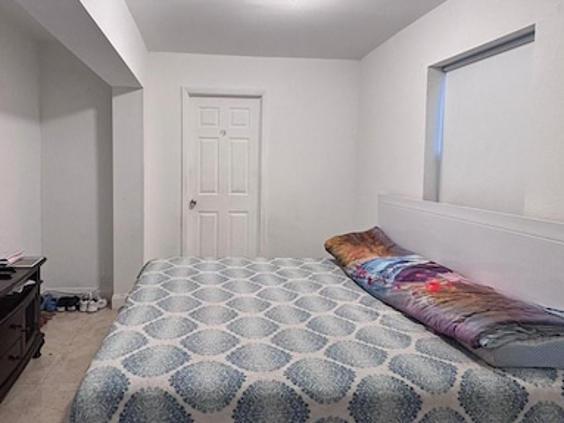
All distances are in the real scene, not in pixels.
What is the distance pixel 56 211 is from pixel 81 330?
47.3 inches

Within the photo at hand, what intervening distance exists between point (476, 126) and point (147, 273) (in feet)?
7.42

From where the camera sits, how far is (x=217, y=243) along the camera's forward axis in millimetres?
3875

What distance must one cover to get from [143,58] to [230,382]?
9.66 feet

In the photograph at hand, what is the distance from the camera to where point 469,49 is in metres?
2.44

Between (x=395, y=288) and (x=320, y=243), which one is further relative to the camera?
(x=320, y=243)

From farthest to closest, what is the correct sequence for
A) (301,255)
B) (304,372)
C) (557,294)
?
(301,255) > (557,294) > (304,372)

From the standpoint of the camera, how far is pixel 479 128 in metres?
2.52

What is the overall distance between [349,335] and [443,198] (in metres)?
1.56

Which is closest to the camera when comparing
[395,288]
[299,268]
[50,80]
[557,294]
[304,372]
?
[304,372]

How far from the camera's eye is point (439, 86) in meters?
2.86

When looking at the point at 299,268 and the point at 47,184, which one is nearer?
the point at 299,268

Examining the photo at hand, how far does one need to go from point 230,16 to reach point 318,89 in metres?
1.41

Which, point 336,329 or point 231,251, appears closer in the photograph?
point 336,329

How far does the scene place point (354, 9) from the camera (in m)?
2.66

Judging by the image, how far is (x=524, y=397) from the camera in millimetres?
1454

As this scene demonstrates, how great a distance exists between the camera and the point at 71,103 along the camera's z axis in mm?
3283

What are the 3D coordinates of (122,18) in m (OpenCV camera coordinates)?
(-1.07, -1.28, 2.31)

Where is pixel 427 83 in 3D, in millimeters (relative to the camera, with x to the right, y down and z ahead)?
(1002, -922, 2826)

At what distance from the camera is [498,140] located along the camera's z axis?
2367 millimetres

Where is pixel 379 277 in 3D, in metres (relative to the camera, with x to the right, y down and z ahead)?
(0.52, 0.36, 2.26)

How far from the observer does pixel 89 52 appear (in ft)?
7.13

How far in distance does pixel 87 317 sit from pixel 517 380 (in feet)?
10.00
